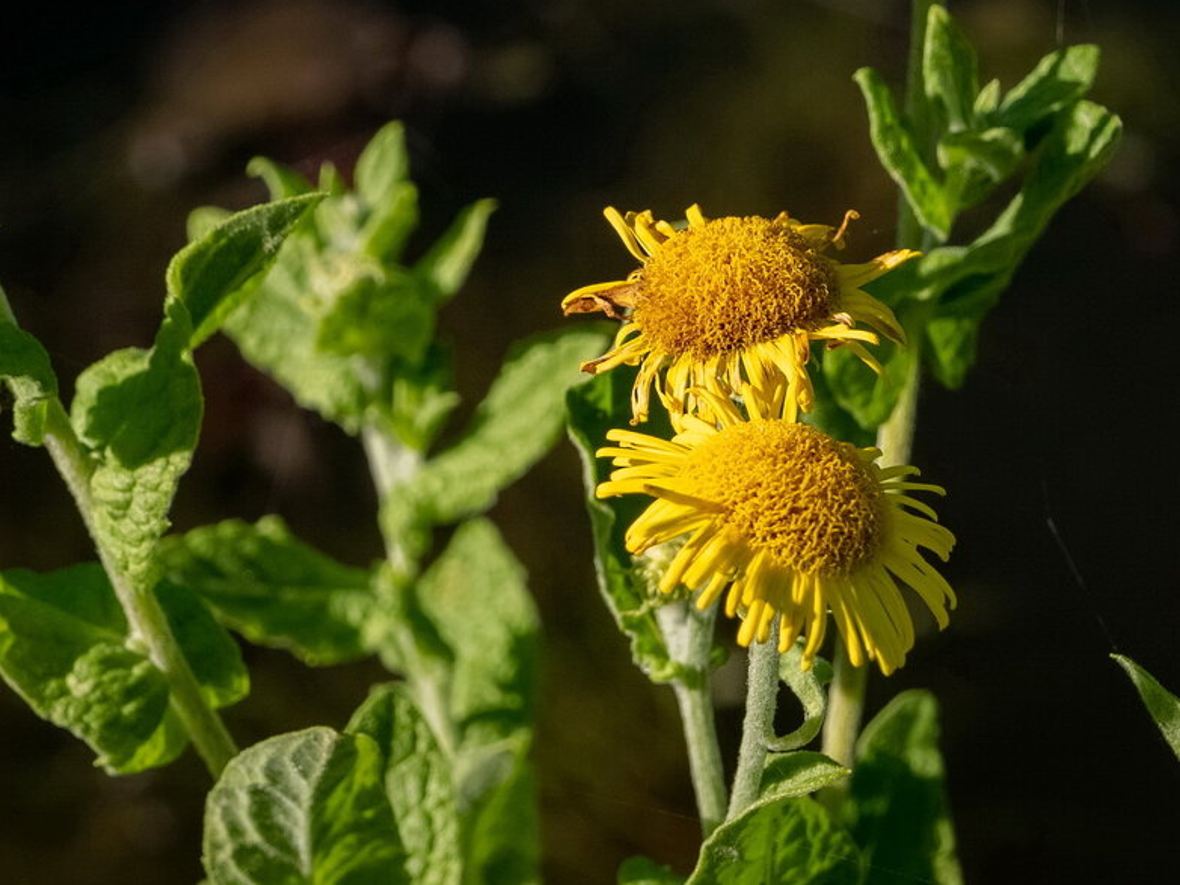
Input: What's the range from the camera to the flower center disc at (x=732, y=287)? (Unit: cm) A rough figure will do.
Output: Roughly 16 cm from the viewpoint.
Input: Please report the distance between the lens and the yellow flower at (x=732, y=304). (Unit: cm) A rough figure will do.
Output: I'd say 16 cm.
